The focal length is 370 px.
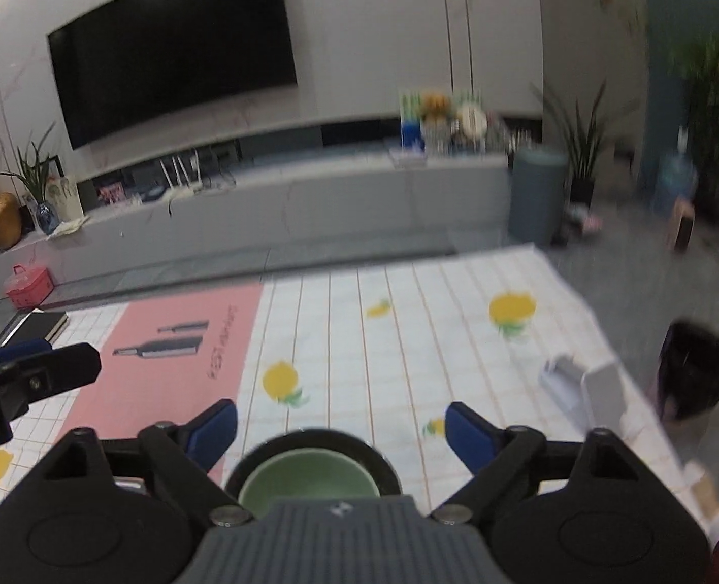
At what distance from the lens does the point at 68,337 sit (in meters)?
0.59

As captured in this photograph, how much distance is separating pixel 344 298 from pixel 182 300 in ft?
1.01

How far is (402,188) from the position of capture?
156.5 cm

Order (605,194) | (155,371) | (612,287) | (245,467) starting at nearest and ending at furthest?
(245,467) → (155,371) → (612,287) → (605,194)

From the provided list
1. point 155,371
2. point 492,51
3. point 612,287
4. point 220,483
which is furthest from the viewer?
point 492,51

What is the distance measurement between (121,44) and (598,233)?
238.9 cm

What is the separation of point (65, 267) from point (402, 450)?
208.8cm

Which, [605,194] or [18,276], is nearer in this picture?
[18,276]

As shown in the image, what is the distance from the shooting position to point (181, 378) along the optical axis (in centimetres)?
48.8

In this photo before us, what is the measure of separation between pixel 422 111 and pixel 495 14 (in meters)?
0.64

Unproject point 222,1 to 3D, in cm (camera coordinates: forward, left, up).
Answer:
(116.6, 54.6, 122.8)

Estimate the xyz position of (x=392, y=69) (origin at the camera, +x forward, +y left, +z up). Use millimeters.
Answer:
(1494, -158, 999)

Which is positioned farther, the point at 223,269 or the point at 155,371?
the point at 223,269

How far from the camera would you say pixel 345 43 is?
1416mm

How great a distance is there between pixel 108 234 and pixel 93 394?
1.43 m

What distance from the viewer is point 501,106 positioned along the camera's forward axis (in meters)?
1.59

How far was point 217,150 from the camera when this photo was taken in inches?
64.41

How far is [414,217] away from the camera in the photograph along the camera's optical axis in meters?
1.64

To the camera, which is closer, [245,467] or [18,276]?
[245,467]

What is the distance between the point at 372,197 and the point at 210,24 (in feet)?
3.47

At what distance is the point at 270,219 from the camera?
160.6 cm

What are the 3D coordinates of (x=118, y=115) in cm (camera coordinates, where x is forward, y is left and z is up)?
(138.8, 111.6, 85.9)

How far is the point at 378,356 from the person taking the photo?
496 mm
